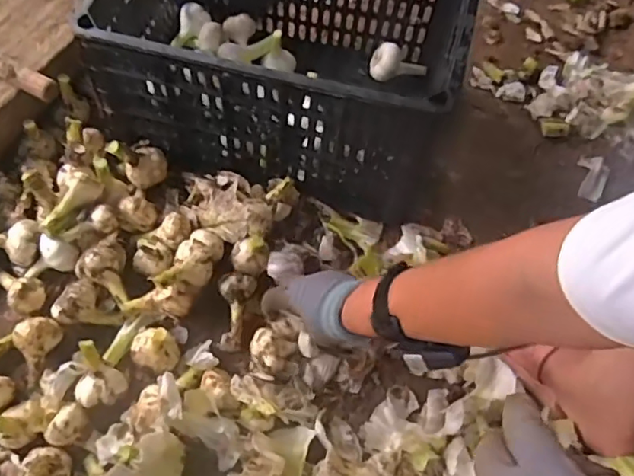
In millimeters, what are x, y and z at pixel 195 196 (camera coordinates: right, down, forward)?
(-172, -58, 770)

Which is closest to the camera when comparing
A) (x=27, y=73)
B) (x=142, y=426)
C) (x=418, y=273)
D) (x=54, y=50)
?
(x=418, y=273)

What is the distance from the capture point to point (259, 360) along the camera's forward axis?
655 mm

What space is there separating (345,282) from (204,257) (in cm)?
18.0

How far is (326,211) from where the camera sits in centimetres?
77.1

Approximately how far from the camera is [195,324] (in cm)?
70.5

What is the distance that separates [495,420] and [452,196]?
31.2 centimetres

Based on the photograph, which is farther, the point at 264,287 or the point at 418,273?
the point at 264,287

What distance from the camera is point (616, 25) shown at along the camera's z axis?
3.403 feet

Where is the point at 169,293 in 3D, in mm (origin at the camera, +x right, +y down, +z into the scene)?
(-182, 68, 670)

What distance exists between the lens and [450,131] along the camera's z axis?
87.0cm

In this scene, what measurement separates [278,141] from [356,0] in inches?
10.75

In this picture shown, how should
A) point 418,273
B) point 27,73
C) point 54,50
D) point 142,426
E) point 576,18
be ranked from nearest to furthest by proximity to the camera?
point 418,273 → point 142,426 → point 27,73 → point 54,50 → point 576,18

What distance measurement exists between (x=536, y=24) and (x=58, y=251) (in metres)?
0.868

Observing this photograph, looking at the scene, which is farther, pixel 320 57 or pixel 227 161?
pixel 320 57

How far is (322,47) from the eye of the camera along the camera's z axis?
0.894m

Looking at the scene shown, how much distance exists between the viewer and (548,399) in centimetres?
67.1

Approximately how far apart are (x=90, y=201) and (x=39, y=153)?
13.8 cm

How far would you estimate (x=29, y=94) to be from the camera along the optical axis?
27.80 inches

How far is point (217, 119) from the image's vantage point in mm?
708

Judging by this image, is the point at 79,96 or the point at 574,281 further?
the point at 79,96

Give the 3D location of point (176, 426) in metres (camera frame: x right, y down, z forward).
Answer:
(-0.158, 0.211, 0.607)

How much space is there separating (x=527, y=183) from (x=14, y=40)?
0.766 metres
